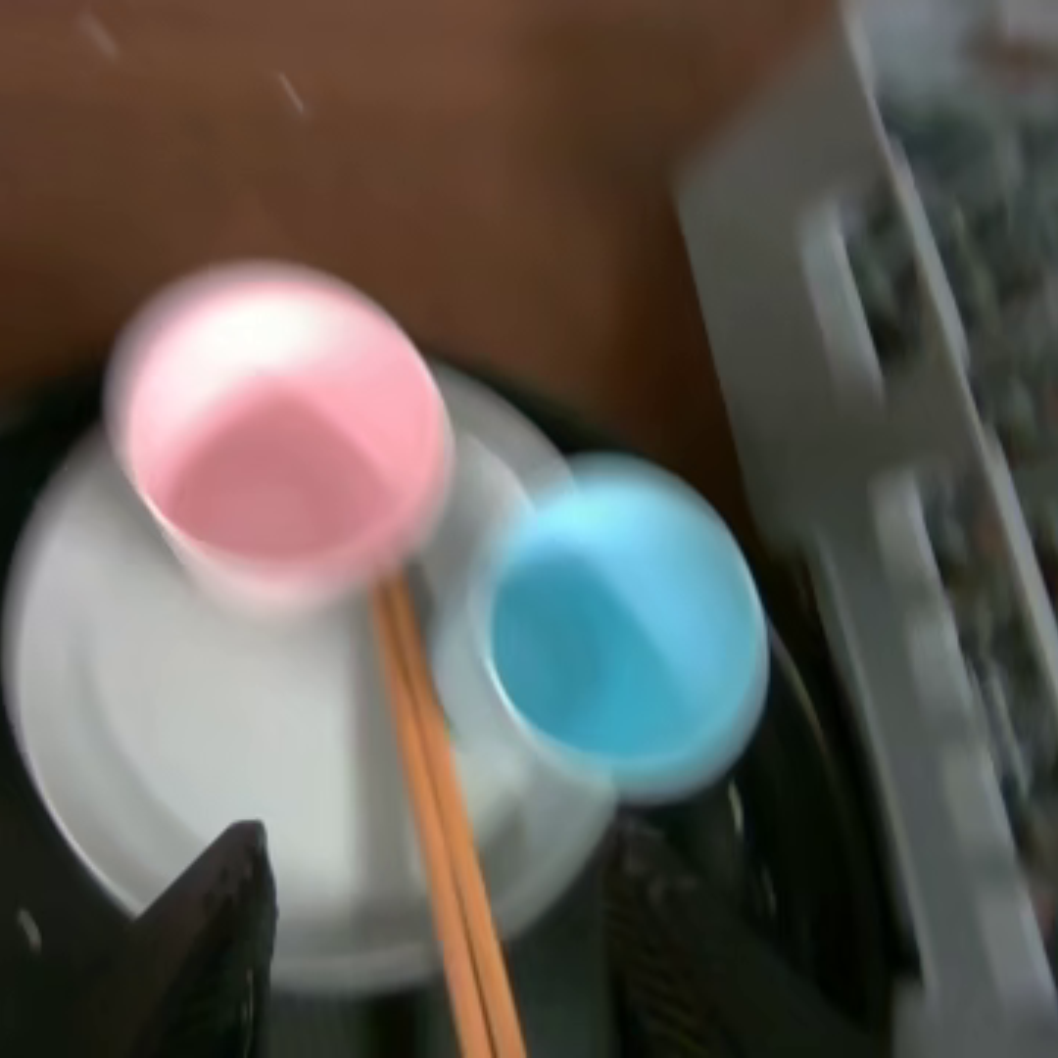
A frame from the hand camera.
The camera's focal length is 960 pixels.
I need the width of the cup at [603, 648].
The cup at [603, 648]: about 7.9 cm.

